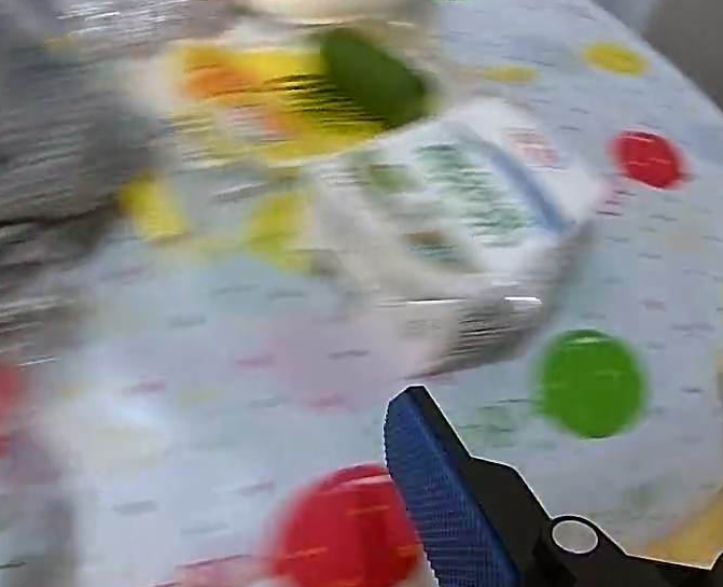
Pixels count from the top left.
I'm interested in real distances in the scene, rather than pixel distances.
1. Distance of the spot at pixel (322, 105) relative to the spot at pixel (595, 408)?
17.5 centimetres.
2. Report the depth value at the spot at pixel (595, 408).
23.1 centimetres.
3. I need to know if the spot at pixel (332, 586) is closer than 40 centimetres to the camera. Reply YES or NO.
YES.
